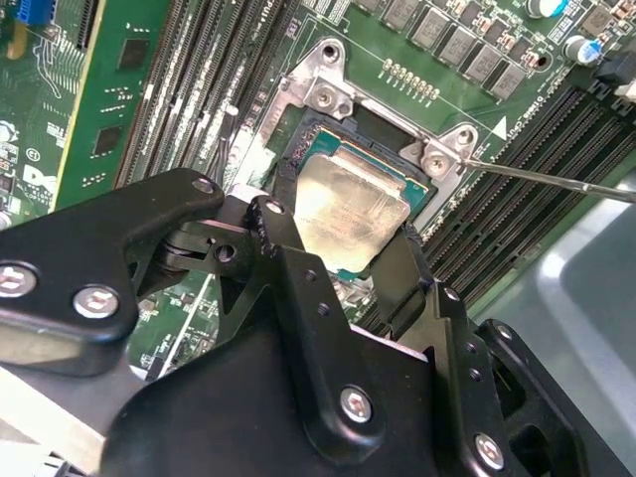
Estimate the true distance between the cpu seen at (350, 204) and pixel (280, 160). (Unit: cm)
Around 3.0 centimeters.
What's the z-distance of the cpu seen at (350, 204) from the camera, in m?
The depth is 0.142 meters.
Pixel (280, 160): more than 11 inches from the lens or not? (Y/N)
N
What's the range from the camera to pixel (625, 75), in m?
0.113 meters from the camera.
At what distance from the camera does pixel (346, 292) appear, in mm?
Roughly 176 millimeters from the viewpoint.
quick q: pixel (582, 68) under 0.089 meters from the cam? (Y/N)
N
